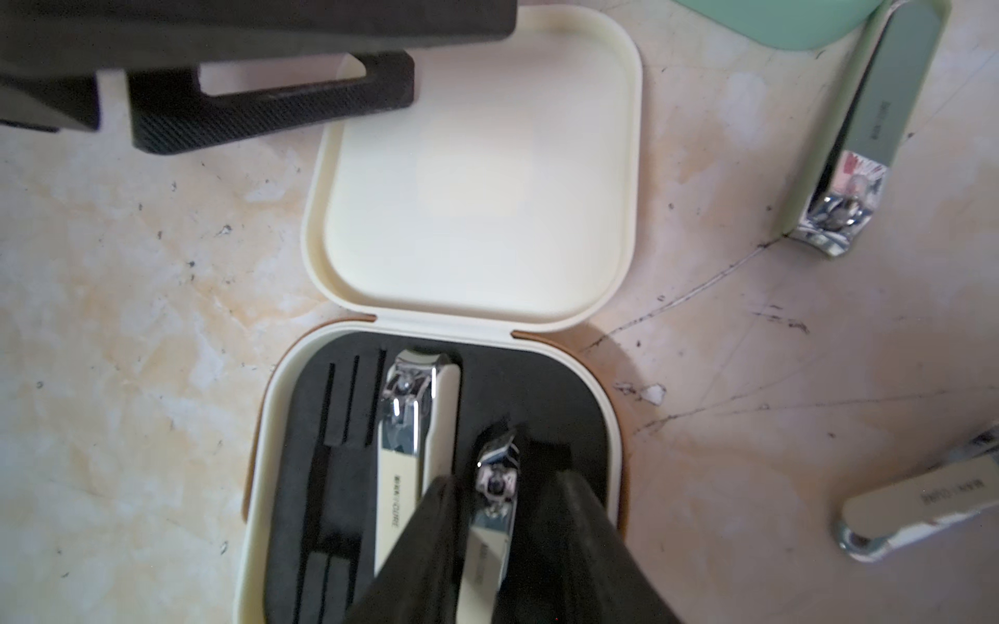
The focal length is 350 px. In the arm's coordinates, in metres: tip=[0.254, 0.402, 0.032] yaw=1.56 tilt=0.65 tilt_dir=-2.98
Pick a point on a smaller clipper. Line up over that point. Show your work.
Smaller clipper: at (496, 486)
Spot straight below the gripper: (501, 504)
Error right in the picture ≈ -0.002 m
Error up in the picture ≈ 0.004 m
Picture right, in the arm's axes = (cos(yaw), sin(yaw)) = (cos(1.56), sin(1.56)) = (0.011, 1.000)
Picture up, in the arm's axes = (-sin(yaw), cos(yaw)) = (-1.000, 0.011)
Move = error right × picture right + error up × picture up = -0.002 × (0.011, 1.000) + 0.004 × (-1.000, 0.011) = (-0.004, -0.002) m
New position = tip + move = (0.254, 0.402) + (-0.004, -0.002) = (0.250, 0.400) m
Length of the move = √((-0.004)² + (-0.002)²) = 0.004 m
Lined up before moving (within 0.02 m)? 0.004 < 0.02, so yes
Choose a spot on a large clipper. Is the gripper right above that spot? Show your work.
Large clipper: at (415, 427)
Spot straight below the gripper: (501, 504)
Error right in the picture ≈ -0.024 m
Error up in the picture ≈ 0.020 m
Picture right, in the arm's axes = (cos(yaw), sin(yaw)) = (cos(1.56), sin(1.56)) = (0.011, 1.000)
Picture up, in the arm's axes = (-sin(yaw), cos(yaw)) = (-1.000, 0.011)
Move = error right × picture right + error up × picture up = -0.024 × (0.011, 1.000) + 0.020 × (-1.000, 0.011) = (-0.020, -0.024) m
New position = tip + move = (0.254, 0.402) + (-0.020, -0.024) = (0.234, 0.378) m
Length of the move = √((-0.020)² + (-0.024)²) = 0.031 m
Lined up (within 0.02 m)? 0.031 ≥ 0.02, so no
